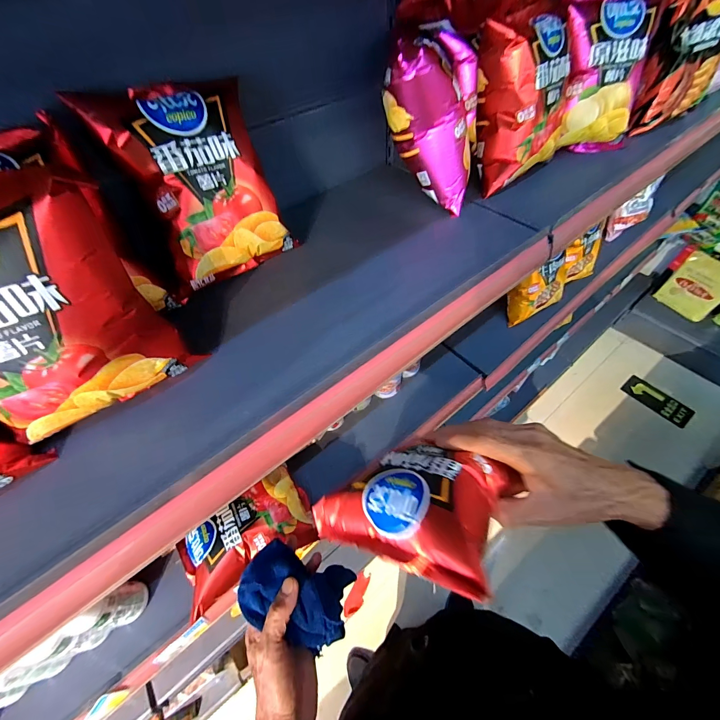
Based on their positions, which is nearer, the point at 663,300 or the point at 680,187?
the point at 680,187

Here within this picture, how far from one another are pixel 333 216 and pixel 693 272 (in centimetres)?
210.2

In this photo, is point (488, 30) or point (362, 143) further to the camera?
point (362, 143)

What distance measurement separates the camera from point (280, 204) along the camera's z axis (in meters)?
0.456

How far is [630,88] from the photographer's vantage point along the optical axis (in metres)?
0.445

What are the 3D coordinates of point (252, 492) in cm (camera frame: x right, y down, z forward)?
(-16.4, 20.3, 47.6)

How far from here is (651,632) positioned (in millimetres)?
1013

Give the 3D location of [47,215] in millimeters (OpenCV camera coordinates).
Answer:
(-188, -87, 187)

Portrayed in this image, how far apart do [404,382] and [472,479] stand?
16.06 inches

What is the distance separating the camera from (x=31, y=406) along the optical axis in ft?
0.729

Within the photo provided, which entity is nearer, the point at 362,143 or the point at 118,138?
the point at 118,138

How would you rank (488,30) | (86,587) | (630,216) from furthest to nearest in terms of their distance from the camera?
(630,216), (488,30), (86,587)

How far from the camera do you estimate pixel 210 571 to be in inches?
15.77

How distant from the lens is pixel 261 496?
471 millimetres

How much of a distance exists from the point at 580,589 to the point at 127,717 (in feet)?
4.532

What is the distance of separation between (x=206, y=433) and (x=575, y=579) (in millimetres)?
1464

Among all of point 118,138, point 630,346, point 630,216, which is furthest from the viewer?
point 630,346

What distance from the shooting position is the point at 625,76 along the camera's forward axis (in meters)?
0.438

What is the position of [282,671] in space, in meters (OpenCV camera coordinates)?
(-0.077, 0.309, 0.310)

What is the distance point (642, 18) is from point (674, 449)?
174.8cm

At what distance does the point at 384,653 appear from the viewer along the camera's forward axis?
17.30 inches

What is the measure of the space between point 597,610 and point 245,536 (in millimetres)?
1381

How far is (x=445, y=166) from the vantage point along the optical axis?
0.406 meters
